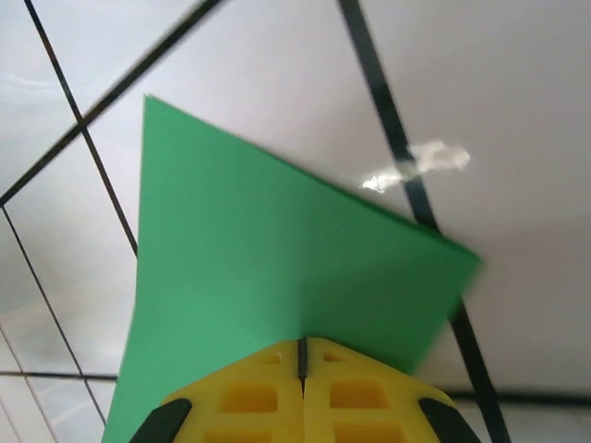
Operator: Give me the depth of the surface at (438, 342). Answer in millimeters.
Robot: approximately 77 mm
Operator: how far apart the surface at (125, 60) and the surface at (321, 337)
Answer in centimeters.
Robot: approximately 9.4 cm
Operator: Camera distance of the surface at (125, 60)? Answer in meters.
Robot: approximately 0.103 m
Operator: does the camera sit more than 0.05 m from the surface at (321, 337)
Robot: yep
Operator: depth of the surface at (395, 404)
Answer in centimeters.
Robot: approximately 6.1 cm
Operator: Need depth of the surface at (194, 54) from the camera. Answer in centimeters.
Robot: approximately 8.9 cm
